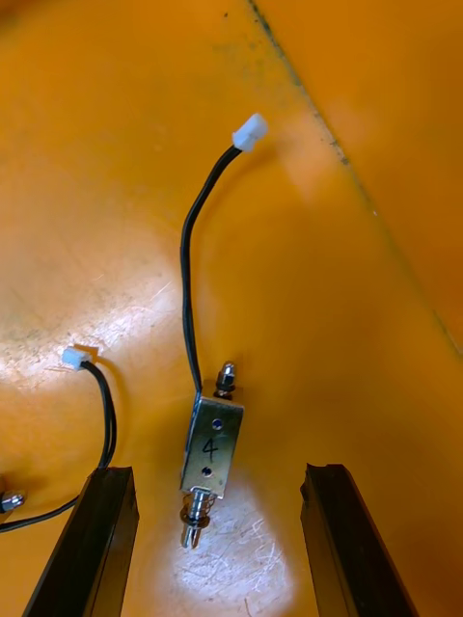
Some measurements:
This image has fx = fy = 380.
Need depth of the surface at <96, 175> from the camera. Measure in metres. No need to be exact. Roughly 0.12 metres.
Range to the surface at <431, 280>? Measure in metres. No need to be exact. Roughly 0.12 metres.
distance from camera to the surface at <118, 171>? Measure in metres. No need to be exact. Roughly 0.12 metres.
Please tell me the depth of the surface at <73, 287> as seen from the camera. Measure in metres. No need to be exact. Roughly 0.12 metres.
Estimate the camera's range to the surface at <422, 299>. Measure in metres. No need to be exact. Roughly 0.13 metres.
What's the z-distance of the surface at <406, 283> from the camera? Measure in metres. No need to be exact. Roughly 0.12 metres.
